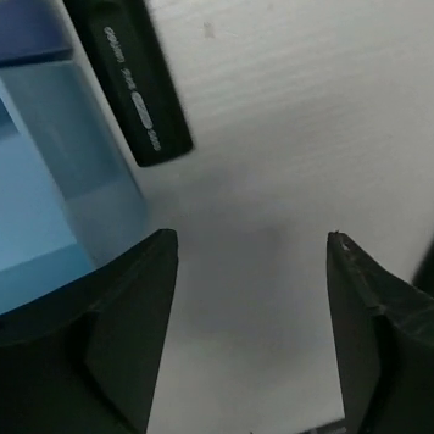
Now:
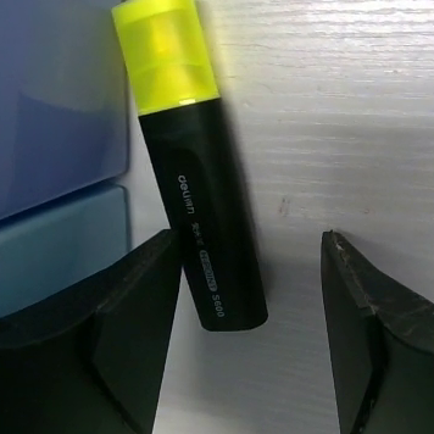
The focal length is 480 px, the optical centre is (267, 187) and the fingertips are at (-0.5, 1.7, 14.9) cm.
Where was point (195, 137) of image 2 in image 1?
out of view
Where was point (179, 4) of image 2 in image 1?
out of view
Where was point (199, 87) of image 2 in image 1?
out of view
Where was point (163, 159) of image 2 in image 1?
[90, 14]
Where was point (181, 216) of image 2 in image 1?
[112, 65]
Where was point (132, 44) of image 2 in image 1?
out of view
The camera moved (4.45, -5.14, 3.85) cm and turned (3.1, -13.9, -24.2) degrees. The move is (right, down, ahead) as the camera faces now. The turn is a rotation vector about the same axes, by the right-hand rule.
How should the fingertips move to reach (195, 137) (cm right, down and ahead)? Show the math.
Match in image 1: out of view, so can't triangulate
Estimated depth ≈ 14.0 cm
Right of the camera = (x − centre x) × depth ÷ focal length = (195 − 267) × 14.0 ÷ 480 = -2.1 cm
Down from the camera = (y − centre y) × depth ÷ focal length = (137 − 187) × 14.0 ÷ 480 = -1.5 cm
From the fingertips = (right, down, depth) − fingertips = (-2.1, -1.5, 14.0) − (-0.5, 1.7, 14.9) = (-1.6, -3.2, -0.9) cm
If I closed now, would that point be between the fingertips? no
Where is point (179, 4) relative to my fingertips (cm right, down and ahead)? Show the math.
Match in image 1: out of view, so can't triangulate
Estimated depth ≈ 13.2 cm
Right of the camera = (x − centre x) × depth ÷ focal length = (179 − 267) × 13.2 ÷ 480 = -2.4 cm
Down from the camera = (y − centre y) × depth ÷ focal length = (4 − 187) × 13.2 ÷ 480 = -5.0 cm
From the fingertips = (right, down, depth) − fingertips = (-2.4, -5.0, 13.2) − (-0.5, 1.7, 14.9) = (-1.9, -6.7, -1.7) cm
If I closed now, would that point be between the fingertips? no
